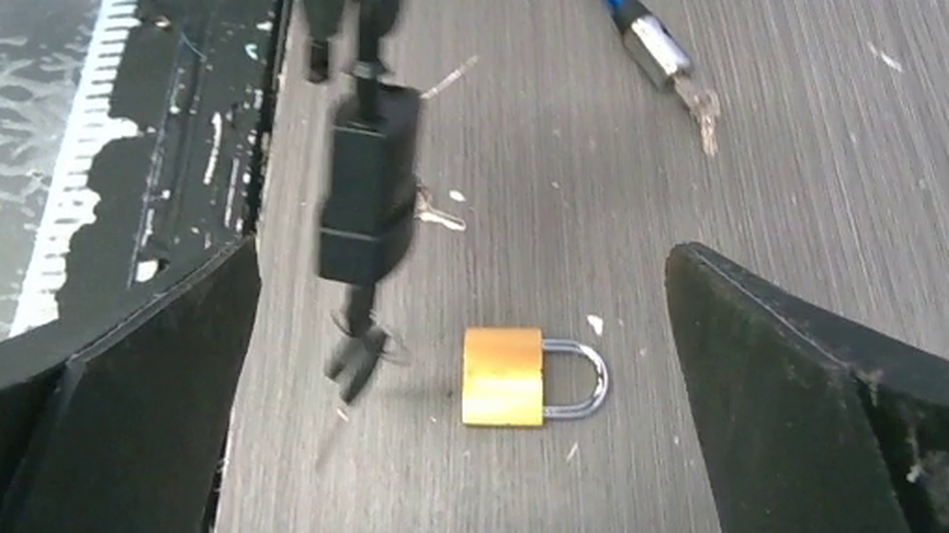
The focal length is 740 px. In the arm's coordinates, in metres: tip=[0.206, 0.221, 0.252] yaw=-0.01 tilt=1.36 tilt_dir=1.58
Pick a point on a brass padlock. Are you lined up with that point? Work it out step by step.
Brass padlock: at (504, 356)
Going straight down, the gripper lands at: (498, 428)
Offset right in the picture ≈ 0.004 m
Offset up in the picture ≈ 0.033 m
Picture right, in the arm's axes = (cos(yaw), sin(yaw)) = (cos(-0.01), sin(-0.01)) = (1.000, -0.010)
Picture up, in the arm's axes = (-sin(yaw), cos(yaw)) = (0.010, 1.000)
Move = offset right · picture right + offset up · picture up = 0.004 · (1.000, -0.010) + 0.033 · (0.010, 1.000) = (0.004, 0.033) m
Target = tip + move = (0.206, 0.221) + (0.004, 0.033) = (0.210, 0.254) m
Length of the move = √(0.004² + 0.033²) = 0.033 m
Lined up (within 0.02 m)? 0.033 ≥ 0.02, so no
